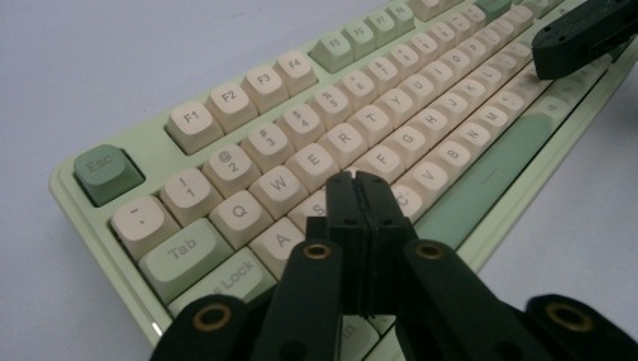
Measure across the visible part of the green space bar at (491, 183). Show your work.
Actual size ≈ 1.7 cm
Edges: (473, 166), (502, 194)
Size in the image = √((502 − 473)² + (194 − 166)²) = 40 px
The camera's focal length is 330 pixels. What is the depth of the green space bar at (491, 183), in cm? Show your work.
Distance = focal length × actual size ÷ size in the image = 330 × 1.7 ÷ 40 = 14.0 cm
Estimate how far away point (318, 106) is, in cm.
15.2
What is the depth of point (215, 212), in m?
0.121
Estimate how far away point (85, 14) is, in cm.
22.9
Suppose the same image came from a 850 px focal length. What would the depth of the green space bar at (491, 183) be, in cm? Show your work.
Distance = focal length × actual size ÷ size in the image = 850 × 1.7 ÷ 40 = 36.1 cm
